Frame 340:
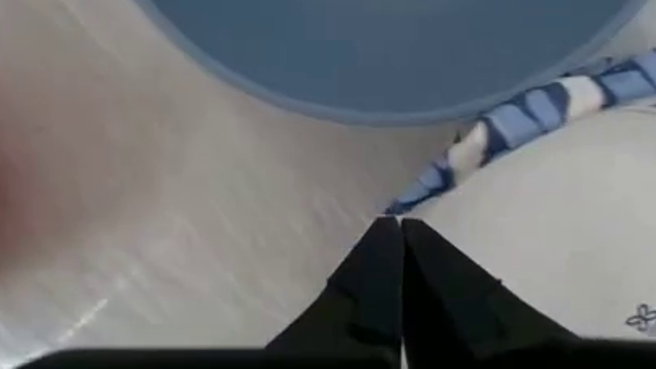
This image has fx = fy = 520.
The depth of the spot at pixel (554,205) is 195 mm.
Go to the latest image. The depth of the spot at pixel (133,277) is 207 mm.
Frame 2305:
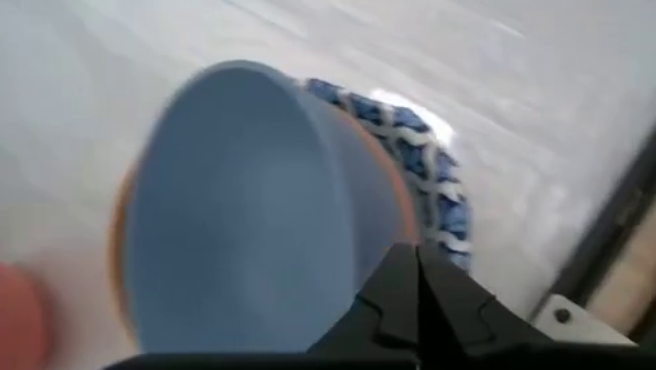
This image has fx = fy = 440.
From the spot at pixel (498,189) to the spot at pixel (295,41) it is 179 mm.
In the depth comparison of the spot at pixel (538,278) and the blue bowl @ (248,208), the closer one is the blue bowl @ (248,208).
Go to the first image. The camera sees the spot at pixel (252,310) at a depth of 205 mm.
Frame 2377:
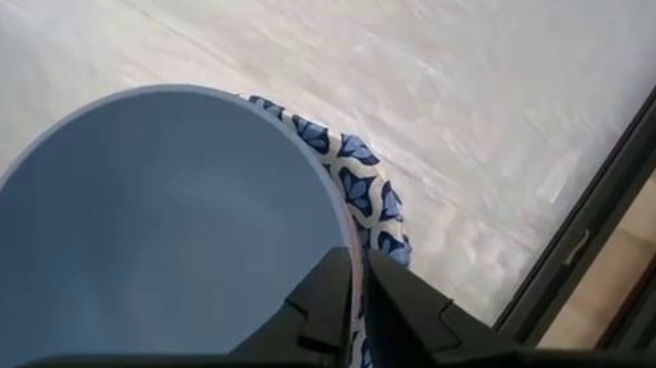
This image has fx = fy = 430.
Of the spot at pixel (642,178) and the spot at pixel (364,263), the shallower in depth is the spot at pixel (364,263).
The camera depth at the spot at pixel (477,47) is 290 mm.
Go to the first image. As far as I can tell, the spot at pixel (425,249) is 88 mm from the camera.
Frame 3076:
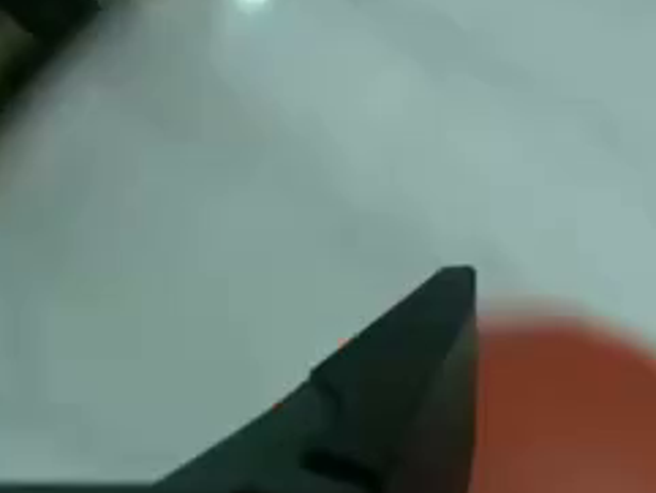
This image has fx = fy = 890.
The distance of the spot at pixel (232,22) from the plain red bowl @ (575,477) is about 432 mm.
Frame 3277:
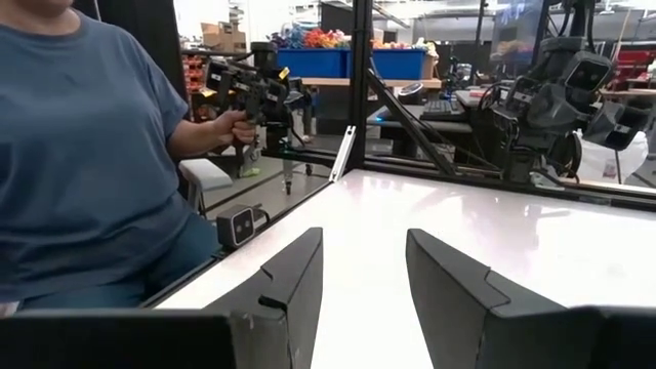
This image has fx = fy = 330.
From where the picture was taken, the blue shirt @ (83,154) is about 488 mm away.
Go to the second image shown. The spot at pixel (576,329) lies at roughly 246 mm from the camera.
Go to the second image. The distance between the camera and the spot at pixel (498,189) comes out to 281 mm.
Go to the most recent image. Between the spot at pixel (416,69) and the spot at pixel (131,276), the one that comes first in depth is the spot at pixel (131,276).
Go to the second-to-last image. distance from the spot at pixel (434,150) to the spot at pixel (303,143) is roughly 91 mm
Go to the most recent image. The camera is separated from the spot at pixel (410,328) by 292 mm.
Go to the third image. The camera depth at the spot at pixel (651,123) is 268 mm.
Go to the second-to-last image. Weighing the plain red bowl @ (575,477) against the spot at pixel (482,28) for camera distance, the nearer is the plain red bowl @ (575,477).
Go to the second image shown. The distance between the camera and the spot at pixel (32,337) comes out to 323 mm.
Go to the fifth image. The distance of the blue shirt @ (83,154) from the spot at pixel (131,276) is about 217 mm.
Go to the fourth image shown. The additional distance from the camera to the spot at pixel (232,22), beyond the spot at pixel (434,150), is 148 mm.
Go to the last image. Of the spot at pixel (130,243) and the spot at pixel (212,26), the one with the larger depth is the spot at pixel (212,26).
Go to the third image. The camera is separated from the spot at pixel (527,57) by 286 mm.
